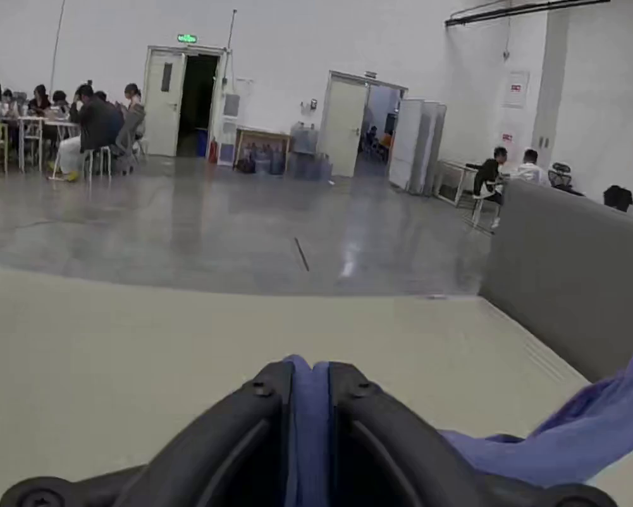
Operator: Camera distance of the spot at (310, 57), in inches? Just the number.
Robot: 249.3
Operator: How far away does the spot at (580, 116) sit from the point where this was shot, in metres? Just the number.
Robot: 5.875
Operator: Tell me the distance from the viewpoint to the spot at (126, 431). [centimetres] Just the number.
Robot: 57.7
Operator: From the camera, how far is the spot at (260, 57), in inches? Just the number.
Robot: 240.5
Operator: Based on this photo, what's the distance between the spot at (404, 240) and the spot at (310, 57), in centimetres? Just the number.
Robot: 454.7
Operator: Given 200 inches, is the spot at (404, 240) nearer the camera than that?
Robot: Yes.
